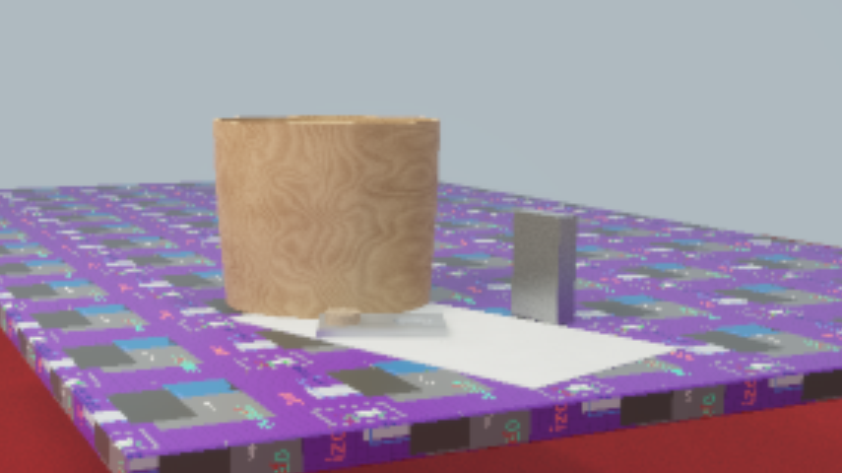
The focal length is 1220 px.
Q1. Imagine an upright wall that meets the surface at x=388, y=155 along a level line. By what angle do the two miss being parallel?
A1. Around 1 deg.

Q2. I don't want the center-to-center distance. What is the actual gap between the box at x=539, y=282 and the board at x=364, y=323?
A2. Around 3.2 inches.

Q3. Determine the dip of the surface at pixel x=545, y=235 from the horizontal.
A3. Around 90 deg.

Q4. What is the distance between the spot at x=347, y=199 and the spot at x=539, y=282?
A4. Around 8.0 inches.

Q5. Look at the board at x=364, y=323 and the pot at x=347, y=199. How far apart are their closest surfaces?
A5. Around 0.5 inches.

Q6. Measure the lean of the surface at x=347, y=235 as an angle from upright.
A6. Around 3 deg.

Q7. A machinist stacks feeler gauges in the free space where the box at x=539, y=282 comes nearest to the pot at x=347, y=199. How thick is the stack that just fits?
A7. Around 3.5 inches.

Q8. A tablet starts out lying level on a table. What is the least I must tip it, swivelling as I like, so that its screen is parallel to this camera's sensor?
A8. Around 83 deg.

